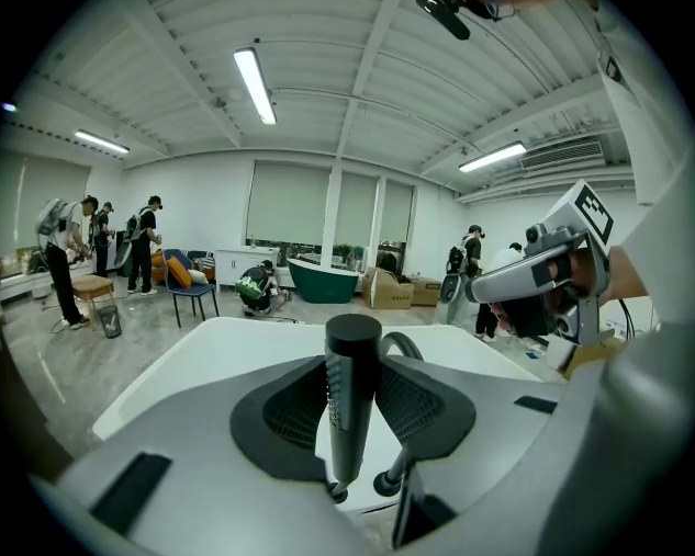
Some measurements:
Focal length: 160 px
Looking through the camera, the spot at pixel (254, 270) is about 173 centimeters away.
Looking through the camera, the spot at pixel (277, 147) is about 232 centimeters away.
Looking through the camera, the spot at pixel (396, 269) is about 365 centimeters away.
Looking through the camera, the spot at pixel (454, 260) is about 220 centimeters away.
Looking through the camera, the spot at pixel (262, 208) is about 279 centimeters away.
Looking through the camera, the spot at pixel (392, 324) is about 226 centimeters away.
